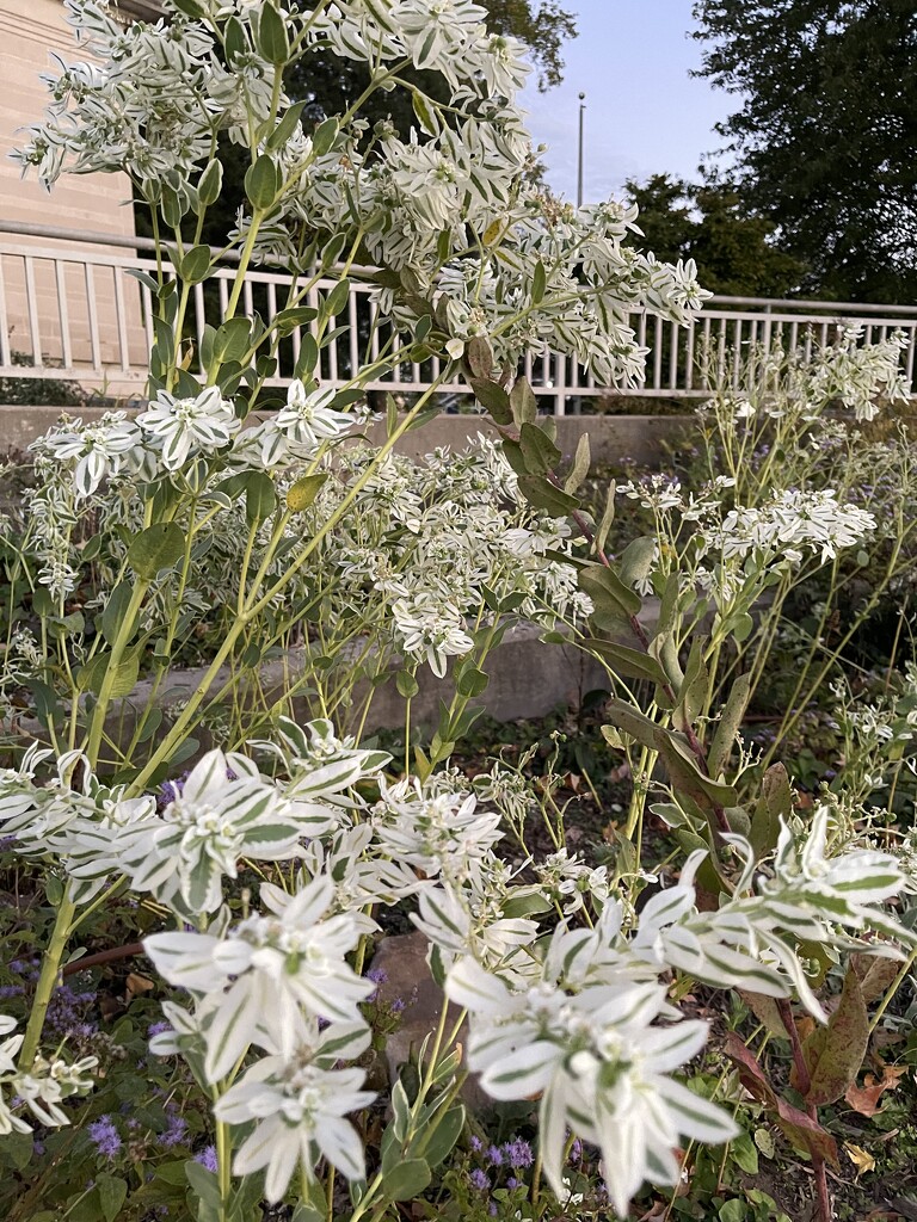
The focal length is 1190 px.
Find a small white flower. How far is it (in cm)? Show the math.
Position in the image: (296, 1119)
Opposite edges: (217, 1118), (370, 1103)
Size in pixels = √((370 − 217)² + (1118 − 1103)²) = 154 px
Actual size ≈ 5.7 cm
Depth = focal length × actual size ÷ size in pixels = 1190 × 5.7 ÷ 154 = 44.0 cm
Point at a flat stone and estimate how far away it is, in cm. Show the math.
Position in the image: (417, 1005)
Opposite edges: (392, 936), (469, 1106)
Size in pixels = √((469 − 392)² + (1106 − 936)²) = 187 px
Actual size ≈ 16.7 cm
Depth = focal length × actual size ÷ size in pixels = 1190 × 16.7 ÷ 187 = 106.3 cm
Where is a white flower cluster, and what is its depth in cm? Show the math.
Position in the image: (278, 1023)
Opposite edges: (262, 886), (306, 1174)
Size in pixels = √((306 − 262)² + (1174 − 886)²) = 291 px
Actual size ≈ 10.7 cm
Depth = focal length × actual size ÷ size in pixels = 1190 × 10.7 ÷ 291 = 43.8 cm
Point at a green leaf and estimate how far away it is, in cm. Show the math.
Position in the image: (837, 1047)
Opposite edges: (818, 1106), (855, 971)
Size in pixels = √((855 − 818)² + (1106 − 971)²) = 140 px
Actual size ≈ 8.6 cm
Depth = focal length × actual size ÷ size in pixels = 1190 × 8.6 ÷ 140 = 73.1 cm
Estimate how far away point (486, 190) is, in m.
0.717
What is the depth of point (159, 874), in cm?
48.8
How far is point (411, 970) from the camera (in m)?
1.092
